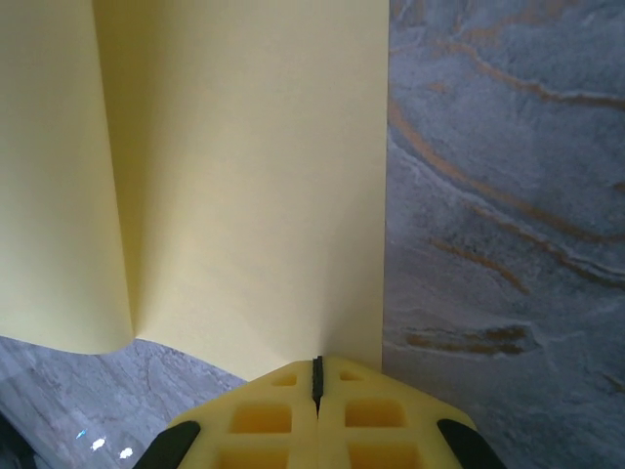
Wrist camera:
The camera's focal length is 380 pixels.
Any idea how far the paper near (x=244, y=176) is from the point at (x=369, y=371)? (in m) No need to be exact. Digits only.

0.05

Need to know if the point at (x=423, y=118) is further from the camera than the paper near (x=244, y=176). Write 1 for yes and 0 for no.

0

What's the depth of the point at (x=369, y=371) in this frame? (in m) No need to be exact. Digits only.

0.08

Need depth of the point at (x=179, y=51) from the camera. (in m) No need to be exact. Digits only.

0.09

Quick one: the point at (x=212, y=154) nearer the lens than the point at (x=497, y=403)? Write 1 for yes and 0 for no.

0

